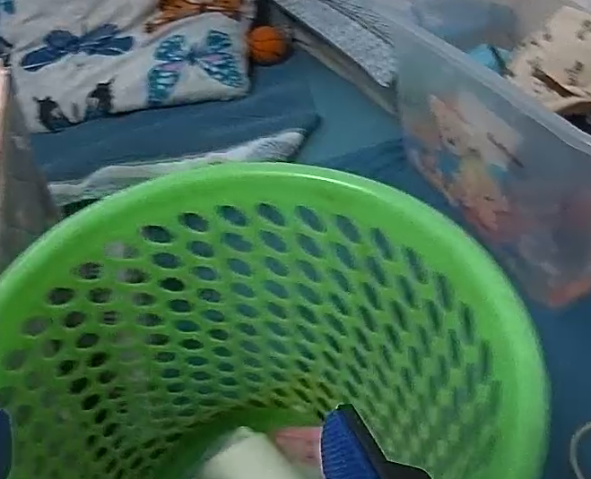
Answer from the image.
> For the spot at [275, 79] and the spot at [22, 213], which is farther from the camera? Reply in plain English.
It would be the spot at [275, 79].
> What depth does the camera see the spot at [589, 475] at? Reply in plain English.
I'd say 457 millimeters.
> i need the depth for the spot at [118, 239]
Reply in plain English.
306 millimeters, roughly.
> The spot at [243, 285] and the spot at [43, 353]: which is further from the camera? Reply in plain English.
The farther one is the spot at [243, 285].
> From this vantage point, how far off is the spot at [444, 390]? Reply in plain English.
The depth is 293 millimeters.
